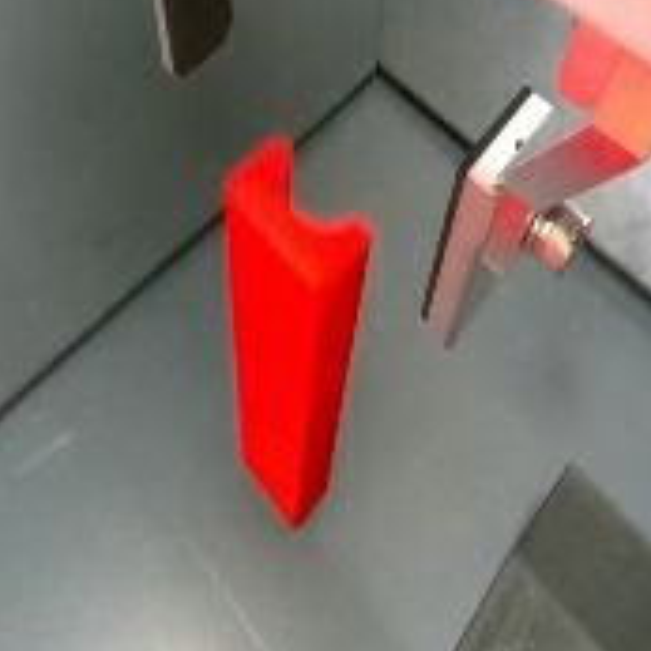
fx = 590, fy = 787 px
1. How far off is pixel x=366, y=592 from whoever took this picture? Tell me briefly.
It's 272mm away.
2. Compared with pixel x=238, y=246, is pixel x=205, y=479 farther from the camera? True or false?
True.
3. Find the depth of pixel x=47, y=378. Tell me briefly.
Close to 299mm.
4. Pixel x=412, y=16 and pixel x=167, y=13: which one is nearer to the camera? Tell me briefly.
Pixel x=167, y=13 is nearer.
